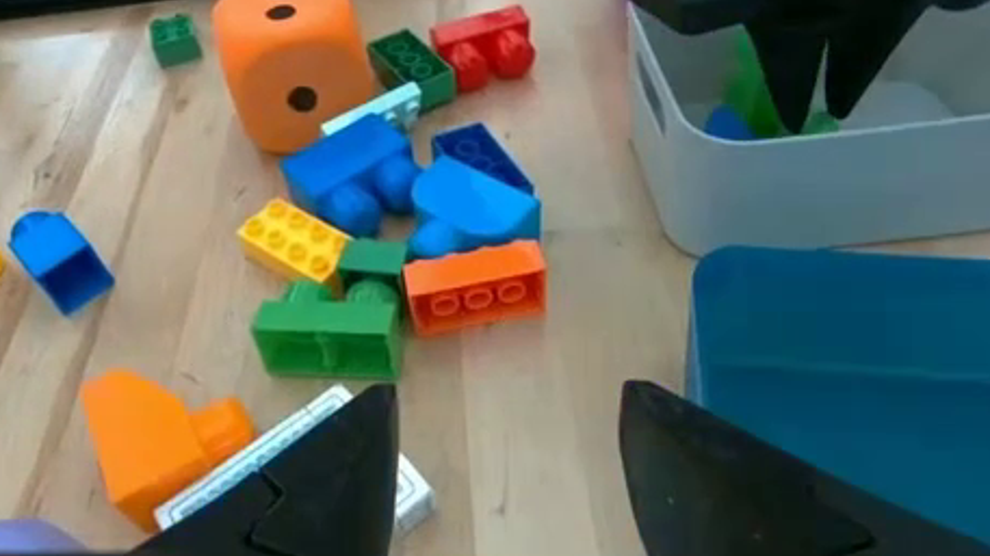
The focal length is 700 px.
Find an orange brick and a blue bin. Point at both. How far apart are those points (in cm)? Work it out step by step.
Orange brick: pixel (482, 286), depth ≈ 32.2 cm
Blue bin: pixel (923, 371), depth ≈ 29.1 cm
Offset in the image plane ≈ 18.7 cm
Depth offset = 32.2 - 29.1 = 3.1 cm
Straight-line distance = √(offset in the image plane² + depth offset²) = √(18.7² + 3.1²) = 19.0 cm
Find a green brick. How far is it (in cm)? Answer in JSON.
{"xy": [404, 59], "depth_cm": 45.1}
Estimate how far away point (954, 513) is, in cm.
25.9
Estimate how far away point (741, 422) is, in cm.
29.2
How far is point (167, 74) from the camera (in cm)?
51.1
